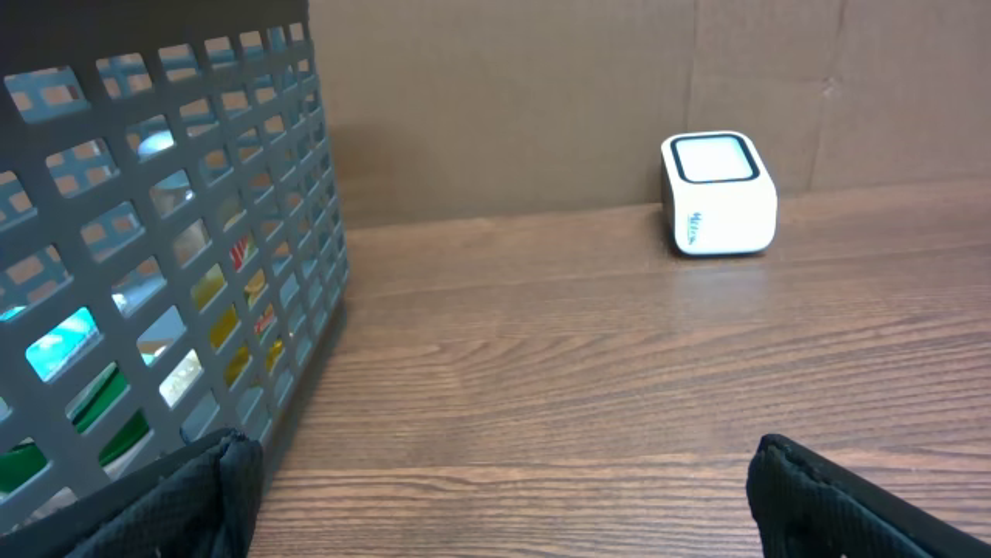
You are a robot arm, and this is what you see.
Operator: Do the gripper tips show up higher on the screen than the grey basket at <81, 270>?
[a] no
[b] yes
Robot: [a]
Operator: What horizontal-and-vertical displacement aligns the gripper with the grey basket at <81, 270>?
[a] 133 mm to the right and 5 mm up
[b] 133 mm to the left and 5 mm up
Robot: [b]
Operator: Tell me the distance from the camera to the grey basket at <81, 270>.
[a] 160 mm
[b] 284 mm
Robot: [a]
